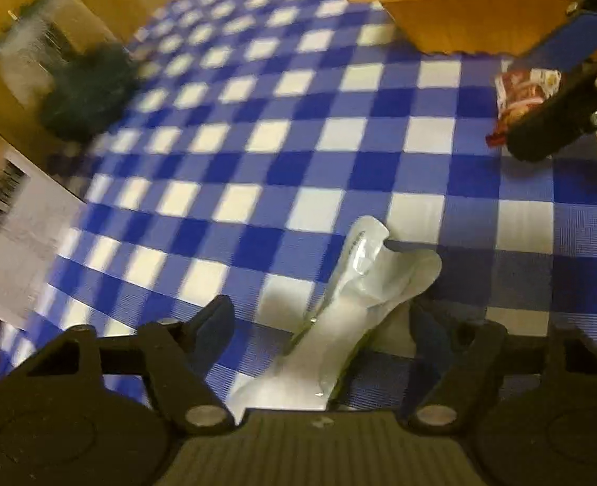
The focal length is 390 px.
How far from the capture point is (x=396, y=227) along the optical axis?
189 mm

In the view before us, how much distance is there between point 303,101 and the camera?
0.266 m

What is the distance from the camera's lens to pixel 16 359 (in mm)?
268

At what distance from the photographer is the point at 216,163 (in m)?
0.271

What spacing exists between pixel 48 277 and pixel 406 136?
0.310 meters

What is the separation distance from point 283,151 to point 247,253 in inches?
2.84

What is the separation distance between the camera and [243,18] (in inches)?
15.02

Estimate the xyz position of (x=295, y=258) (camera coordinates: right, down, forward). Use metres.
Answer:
(-0.002, 0.008, 0.205)

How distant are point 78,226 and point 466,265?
0.307 metres

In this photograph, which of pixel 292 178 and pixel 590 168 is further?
pixel 292 178

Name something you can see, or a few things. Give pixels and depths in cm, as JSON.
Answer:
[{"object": "orange tray", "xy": [479, 15], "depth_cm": 18.3}]

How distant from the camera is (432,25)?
0.207m

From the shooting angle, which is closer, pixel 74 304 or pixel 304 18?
pixel 74 304

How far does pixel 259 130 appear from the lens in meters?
0.268

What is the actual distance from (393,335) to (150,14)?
598mm

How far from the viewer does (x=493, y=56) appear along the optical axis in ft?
0.702

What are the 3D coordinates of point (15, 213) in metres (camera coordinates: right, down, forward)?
(-0.235, -0.018, 0.263)
